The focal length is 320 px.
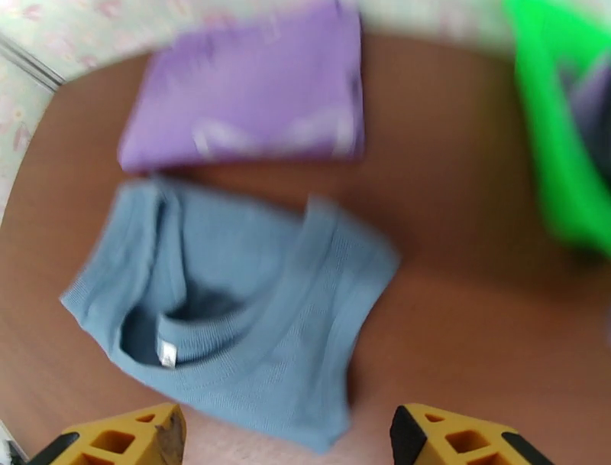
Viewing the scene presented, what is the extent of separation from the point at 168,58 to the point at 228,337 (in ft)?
1.01

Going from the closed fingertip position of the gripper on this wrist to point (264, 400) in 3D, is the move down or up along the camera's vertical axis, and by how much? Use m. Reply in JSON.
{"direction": "down", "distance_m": 0.058}

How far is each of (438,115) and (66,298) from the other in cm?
36.6

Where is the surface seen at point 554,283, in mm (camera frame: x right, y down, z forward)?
(201, 24, 188)

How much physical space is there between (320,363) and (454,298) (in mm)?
107

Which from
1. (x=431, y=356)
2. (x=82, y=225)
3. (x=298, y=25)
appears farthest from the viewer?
(x=82, y=225)

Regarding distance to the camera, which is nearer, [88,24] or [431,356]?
[431,356]

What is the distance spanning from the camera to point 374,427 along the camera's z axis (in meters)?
0.20

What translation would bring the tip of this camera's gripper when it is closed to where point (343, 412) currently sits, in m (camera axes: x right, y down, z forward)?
(0.029, 0.065, 0.118)

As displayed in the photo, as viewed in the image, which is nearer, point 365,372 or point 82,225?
point 365,372

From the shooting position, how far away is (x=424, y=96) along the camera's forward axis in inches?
9.57

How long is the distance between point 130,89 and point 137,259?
0.26 metres

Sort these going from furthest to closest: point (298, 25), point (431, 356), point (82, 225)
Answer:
point (82, 225)
point (298, 25)
point (431, 356)

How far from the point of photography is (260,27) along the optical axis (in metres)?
0.28

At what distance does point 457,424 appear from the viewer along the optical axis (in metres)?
0.07

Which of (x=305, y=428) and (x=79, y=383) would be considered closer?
(x=305, y=428)

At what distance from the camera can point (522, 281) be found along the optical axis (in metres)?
0.20

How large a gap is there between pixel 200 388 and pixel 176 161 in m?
0.20

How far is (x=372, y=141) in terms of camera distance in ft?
0.81

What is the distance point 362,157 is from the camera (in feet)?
0.81

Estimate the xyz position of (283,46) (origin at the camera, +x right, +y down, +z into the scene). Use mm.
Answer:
(-14, -186, 244)

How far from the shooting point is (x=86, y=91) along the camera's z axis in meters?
0.39

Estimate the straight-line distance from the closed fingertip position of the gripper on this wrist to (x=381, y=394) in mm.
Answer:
141

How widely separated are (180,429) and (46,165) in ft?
1.68

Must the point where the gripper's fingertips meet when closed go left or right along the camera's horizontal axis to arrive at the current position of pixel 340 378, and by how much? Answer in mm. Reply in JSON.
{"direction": "right", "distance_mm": 26}

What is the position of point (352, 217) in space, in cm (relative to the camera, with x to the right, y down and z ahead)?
(3.9, -2.6, 23.8)

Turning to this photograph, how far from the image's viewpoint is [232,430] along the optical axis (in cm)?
22.7
